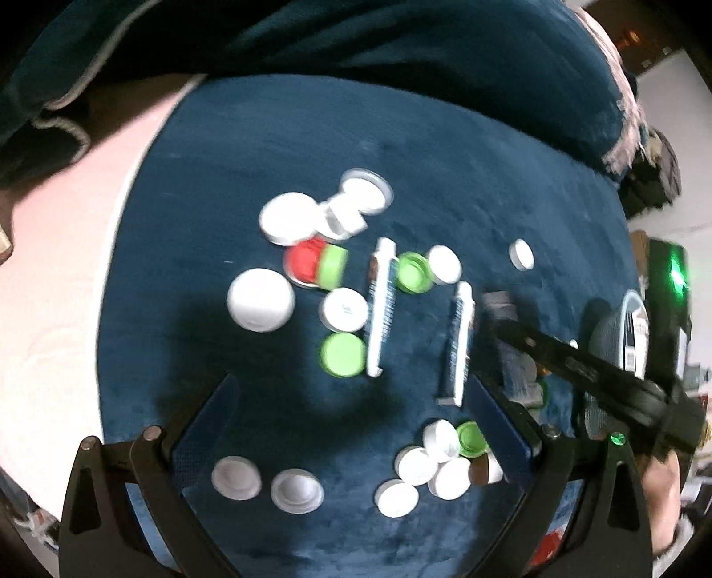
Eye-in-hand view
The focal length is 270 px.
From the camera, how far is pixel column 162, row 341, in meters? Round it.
It's roughly 0.15m from the lens.
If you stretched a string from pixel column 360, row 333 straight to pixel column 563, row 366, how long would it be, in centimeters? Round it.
Just about 14cm.
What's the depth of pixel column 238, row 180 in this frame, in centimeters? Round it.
It's 19cm away.
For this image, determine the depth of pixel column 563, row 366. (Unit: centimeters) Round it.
It's roughly 13cm from the lens.
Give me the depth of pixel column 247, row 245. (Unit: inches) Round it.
It's 7in away.
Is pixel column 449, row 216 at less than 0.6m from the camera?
yes
